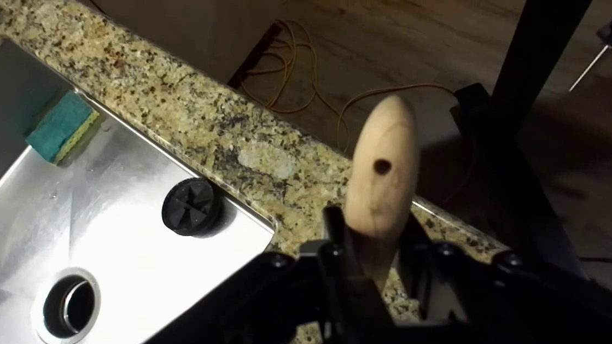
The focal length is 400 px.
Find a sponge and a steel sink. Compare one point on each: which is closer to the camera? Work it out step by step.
Sponge: at (63, 128), depth ~ 65.4 cm
Steel sink: at (125, 257), depth ~ 59.1 cm
Compare the depths: 59.1 < 65.4
Closer to the camera: steel sink
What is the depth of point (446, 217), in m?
0.338
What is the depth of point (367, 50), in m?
1.352
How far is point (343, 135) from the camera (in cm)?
128.9
